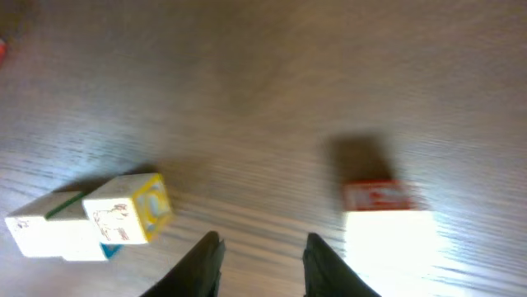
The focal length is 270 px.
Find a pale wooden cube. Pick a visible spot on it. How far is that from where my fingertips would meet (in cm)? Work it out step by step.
Where the fingertips would meet: at (260, 245), depth ≈ 9.5 cm
Pale wooden cube: at (76, 235), depth ≈ 15.1 cm
Ahead = object depth - fingertip depth = 15.1 - 9.5 = 5.6 cm
Right of the fingertips ≈ -10.5 cm
Down from the fingertips ≈ 1.5 cm
Total distance = √(ahead² + right² + down²) = √(5.6² + (-10.5)² + 1.5²) = 12.0 cm
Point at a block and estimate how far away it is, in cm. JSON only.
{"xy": [127, 206], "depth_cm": 13.8}
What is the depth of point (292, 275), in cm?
17.1
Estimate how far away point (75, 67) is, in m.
0.15
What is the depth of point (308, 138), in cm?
14.0
